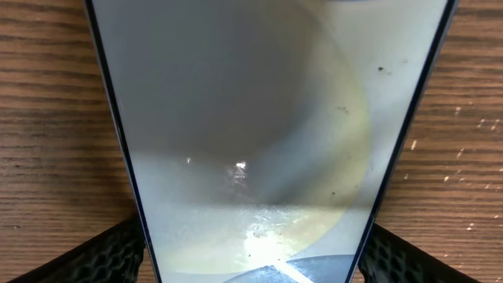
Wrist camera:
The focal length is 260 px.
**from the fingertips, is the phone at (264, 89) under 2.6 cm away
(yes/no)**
No.

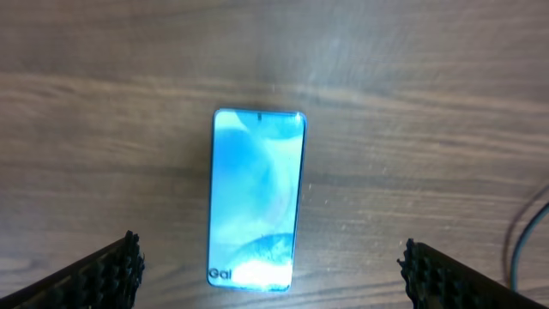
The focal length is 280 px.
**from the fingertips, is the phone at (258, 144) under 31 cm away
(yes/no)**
Yes.

